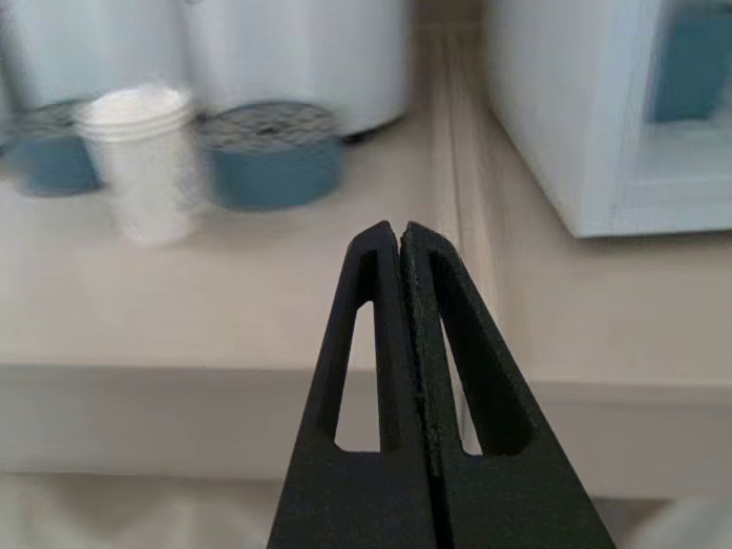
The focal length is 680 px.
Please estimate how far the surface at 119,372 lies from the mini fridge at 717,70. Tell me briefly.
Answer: Somewhere around 44.6 cm.
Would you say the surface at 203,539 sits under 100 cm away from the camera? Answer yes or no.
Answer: yes
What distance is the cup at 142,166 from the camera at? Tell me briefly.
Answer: Roughly 46.5 cm from the viewpoint.
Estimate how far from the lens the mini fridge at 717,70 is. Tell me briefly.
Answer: 48.2 cm from the camera.
